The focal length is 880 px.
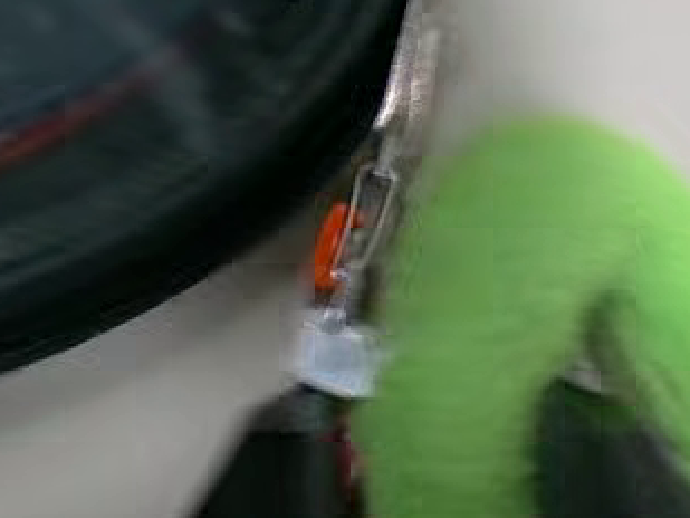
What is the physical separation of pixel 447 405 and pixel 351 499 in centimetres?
1.3

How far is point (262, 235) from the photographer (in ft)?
0.313

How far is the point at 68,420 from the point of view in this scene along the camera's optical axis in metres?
0.095

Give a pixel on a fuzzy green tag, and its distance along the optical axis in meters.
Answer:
(474, 369), 0.089 meters

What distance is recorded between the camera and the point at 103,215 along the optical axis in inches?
3.44

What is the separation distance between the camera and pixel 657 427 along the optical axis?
9.1 cm

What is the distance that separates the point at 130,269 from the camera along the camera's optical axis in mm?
87

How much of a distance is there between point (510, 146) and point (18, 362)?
6.1 cm

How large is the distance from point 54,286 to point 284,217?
1.03 inches

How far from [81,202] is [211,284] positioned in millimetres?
16

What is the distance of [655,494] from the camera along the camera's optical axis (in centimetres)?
7.1

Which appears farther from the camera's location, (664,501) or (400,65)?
(400,65)

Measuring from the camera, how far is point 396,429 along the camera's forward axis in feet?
0.284

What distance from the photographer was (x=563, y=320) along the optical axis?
94 mm

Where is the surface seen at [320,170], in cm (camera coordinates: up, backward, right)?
(1.0, -10.1, -0.3)

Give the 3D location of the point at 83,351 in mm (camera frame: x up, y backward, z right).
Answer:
(-10, -89, -27)

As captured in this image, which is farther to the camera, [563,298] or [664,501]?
[563,298]
